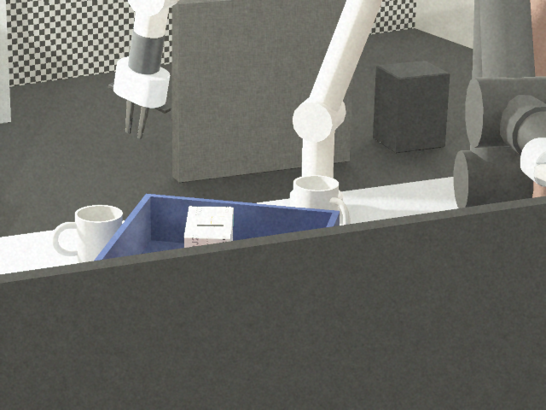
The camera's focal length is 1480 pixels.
[request] Find which of pixel x=374, y=29 and pixel x=145, y=106 lies farther from the camera.
[reply] pixel x=374, y=29
[request] Give me the depth of the mug @ x=90, y=231. (in m) Digits only.
[reply] 2.15
[request] Would you say pixel x=252, y=191 or pixel x=308, y=196 is farther from the camera?
[reply] pixel x=252, y=191
[request] does the camera sit more than 1 m from pixel x=319, y=219
(yes/no)
[reply] yes
